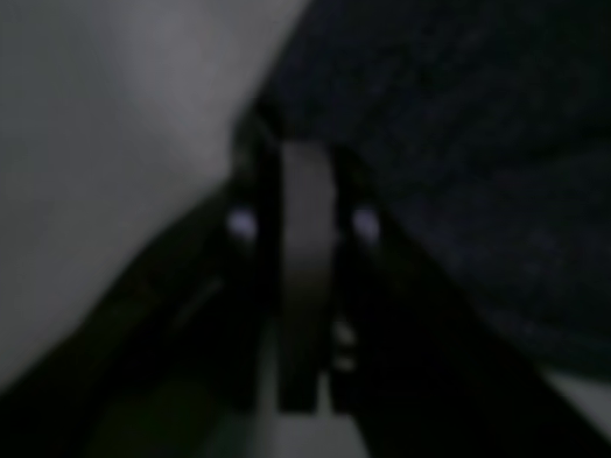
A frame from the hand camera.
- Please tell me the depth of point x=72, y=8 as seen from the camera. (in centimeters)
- 11.5 cm
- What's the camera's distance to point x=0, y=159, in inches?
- 4.6 in
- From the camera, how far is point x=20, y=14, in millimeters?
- 114 mm
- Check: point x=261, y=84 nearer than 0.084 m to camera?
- nope
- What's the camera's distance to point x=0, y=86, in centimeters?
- 11.5 cm
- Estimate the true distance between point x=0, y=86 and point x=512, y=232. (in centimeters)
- 10.3 cm
